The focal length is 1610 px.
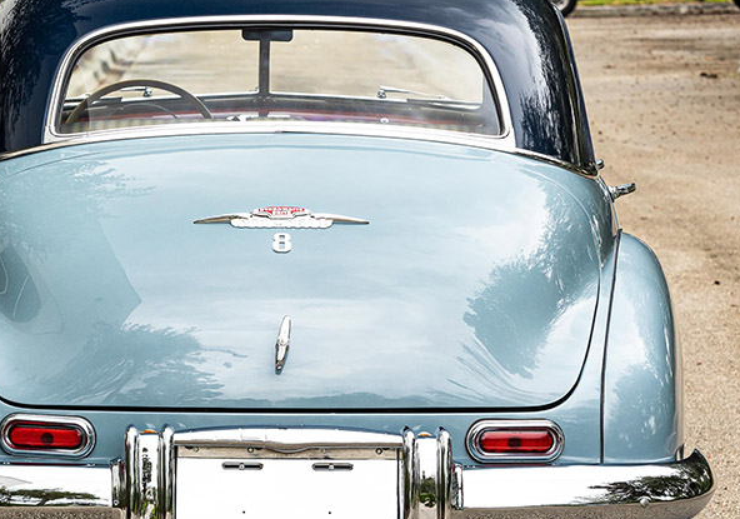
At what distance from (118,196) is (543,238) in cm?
100

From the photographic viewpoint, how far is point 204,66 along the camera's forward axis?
216 inches

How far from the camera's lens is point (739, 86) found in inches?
727

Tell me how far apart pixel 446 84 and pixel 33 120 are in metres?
1.16

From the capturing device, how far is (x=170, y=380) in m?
3.36

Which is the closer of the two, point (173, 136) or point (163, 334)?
point (163, 334)

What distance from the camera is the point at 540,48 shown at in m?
4.40

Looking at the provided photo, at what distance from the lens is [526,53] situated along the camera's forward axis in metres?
4.36

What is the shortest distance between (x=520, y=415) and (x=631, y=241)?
0.85 meters

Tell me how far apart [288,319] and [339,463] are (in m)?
0.34

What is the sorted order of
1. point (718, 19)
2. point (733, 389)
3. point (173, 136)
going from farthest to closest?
point (718, 19), point (733, 389), point (173, 136)

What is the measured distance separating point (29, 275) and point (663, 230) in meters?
6.87

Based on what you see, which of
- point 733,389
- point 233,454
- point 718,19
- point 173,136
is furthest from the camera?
point 718,19

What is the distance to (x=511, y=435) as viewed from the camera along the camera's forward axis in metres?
3.43

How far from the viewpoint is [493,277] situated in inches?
142

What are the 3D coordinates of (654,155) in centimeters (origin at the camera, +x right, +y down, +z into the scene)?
(232, -85, 1337)

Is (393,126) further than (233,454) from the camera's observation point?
Yes

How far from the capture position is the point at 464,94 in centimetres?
446

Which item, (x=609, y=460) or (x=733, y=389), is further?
(x=733, y=389)

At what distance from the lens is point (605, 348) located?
3.59 metres

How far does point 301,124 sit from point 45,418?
1.17 metres

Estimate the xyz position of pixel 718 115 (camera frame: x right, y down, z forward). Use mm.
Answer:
(3384, -1397, 15966)

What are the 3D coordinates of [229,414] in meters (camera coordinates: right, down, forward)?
(-0.29, 0.32, 3.34)
